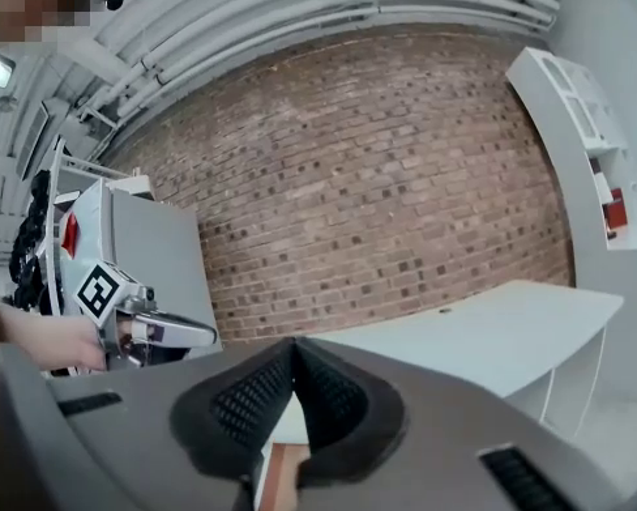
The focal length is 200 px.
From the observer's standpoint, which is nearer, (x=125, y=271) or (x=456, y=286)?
(x=125, y=271)

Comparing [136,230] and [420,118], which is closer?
[136,230]

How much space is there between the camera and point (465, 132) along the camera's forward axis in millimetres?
826

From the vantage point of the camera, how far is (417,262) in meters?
0.887

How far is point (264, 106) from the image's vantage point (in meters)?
0.948

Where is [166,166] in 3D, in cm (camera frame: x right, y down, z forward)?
(-104.8, -60.6, 104.6)

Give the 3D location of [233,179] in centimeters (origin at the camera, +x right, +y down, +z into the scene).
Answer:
(-47.6, -42.2, 98.4)

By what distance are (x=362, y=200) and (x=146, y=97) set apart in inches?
65.25

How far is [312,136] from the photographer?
3.028 feet

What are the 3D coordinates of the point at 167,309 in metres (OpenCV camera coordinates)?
(-0.608, 0.231, 0.662)

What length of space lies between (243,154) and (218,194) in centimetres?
26.7

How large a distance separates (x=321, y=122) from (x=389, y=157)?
0.404 m

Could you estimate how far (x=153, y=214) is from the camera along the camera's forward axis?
0.650 meters

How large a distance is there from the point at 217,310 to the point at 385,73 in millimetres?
1693

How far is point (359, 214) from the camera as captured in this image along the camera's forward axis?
91.2 cm

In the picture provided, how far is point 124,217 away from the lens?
1.663 ft

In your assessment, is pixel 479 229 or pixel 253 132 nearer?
pixel 479 229

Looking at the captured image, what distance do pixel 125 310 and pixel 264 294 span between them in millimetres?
809

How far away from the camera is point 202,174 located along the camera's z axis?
3.307 feet

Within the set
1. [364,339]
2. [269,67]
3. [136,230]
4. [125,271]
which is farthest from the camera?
[269,67]

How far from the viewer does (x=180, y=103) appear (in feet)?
3.357

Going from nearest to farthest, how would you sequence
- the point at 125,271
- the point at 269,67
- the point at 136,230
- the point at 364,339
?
the point at 125,271 < the point at 136,230 < the point at 364,339 < the point at 269,67

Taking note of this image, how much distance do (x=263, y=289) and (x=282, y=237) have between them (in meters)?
0.288
